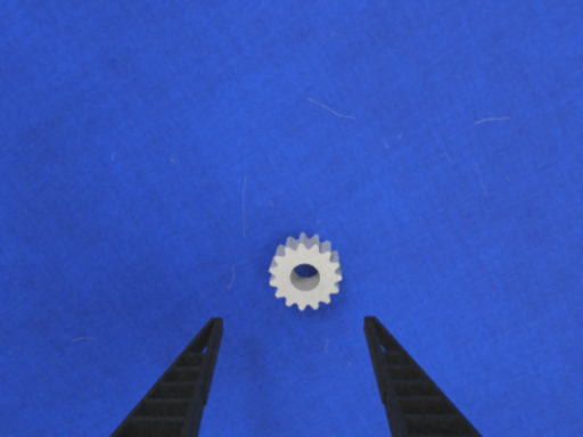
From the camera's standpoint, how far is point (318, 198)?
0.168 meters

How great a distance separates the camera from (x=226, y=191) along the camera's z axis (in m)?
0.170

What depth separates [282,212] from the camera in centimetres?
17.1

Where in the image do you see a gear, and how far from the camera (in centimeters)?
[298, 283], 17.1 centimeters

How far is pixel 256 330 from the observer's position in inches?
7.34

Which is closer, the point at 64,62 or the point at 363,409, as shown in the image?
the point at 64,62

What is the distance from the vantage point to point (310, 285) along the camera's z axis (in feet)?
0.559

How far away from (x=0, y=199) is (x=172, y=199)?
0.074 meters

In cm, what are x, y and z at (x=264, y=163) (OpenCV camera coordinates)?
(-1.0, -2.1, 16.6)

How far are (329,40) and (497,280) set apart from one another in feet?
0.375

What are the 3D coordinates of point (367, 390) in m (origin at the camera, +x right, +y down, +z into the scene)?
(0.034, 0.077, 0.191)

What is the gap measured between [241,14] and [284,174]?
0.195 feet

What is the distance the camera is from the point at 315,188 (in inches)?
6.58

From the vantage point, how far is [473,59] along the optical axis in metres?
0.150

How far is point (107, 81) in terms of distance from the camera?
0.530 feet

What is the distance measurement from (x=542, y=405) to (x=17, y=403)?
0.800 ft

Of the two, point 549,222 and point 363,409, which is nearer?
point 549,222
